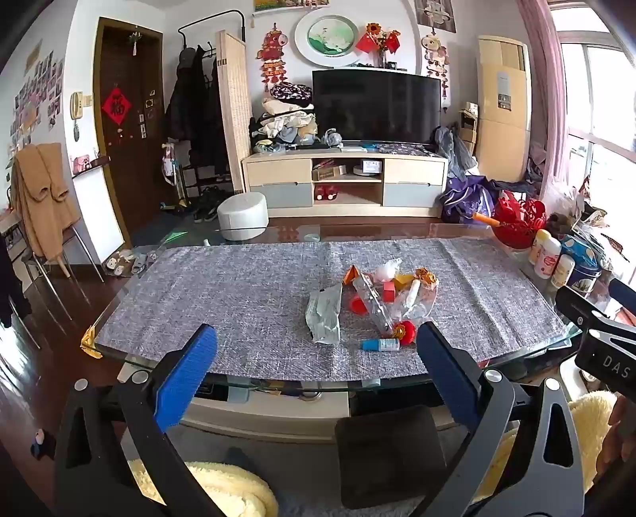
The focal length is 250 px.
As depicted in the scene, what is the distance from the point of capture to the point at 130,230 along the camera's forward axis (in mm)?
1780

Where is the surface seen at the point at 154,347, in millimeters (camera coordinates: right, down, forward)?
(-299, 166, 351)

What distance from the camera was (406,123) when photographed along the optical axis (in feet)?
5.703

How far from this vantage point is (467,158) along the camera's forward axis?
152.6 cm

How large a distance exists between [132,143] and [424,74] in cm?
277.5

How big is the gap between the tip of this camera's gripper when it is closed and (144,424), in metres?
0.101

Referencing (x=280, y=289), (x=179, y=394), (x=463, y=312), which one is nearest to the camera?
(x=179, y=394)

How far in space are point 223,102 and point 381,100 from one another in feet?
3.995

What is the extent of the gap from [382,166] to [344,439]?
1.615 meters

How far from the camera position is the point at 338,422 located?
0.384 meters

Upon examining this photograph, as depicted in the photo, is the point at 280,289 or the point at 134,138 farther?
the point at 134,138

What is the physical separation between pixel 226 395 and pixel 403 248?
54.4 centimetres

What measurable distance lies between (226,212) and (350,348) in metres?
1.216

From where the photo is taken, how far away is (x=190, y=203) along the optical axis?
2085mm

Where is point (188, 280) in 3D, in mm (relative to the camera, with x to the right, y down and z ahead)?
(-312, 59, 525)

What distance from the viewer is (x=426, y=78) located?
152.3cm

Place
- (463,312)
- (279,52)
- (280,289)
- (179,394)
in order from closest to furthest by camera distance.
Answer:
(179,394), (463,312), (280,289), (279,52)

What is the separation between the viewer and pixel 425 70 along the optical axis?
155.1 cm

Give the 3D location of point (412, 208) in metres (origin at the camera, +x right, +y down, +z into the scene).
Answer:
(0.694, -0.351, 1.711)

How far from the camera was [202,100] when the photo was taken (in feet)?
5.377

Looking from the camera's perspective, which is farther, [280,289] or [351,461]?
[280,289]

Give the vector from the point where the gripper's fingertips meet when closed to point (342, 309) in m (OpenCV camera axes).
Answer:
(0.042, 0.062, 0.309)

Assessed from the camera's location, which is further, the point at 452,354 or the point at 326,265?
the point at 326,265

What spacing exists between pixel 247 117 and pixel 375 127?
1037 millimetres

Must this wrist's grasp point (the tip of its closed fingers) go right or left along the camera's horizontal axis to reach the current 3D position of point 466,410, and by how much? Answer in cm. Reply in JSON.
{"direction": "right", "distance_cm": 4.8}

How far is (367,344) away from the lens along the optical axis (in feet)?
1.156

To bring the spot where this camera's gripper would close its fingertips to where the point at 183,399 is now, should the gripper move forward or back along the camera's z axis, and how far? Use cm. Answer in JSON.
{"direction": "back", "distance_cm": 6.2}
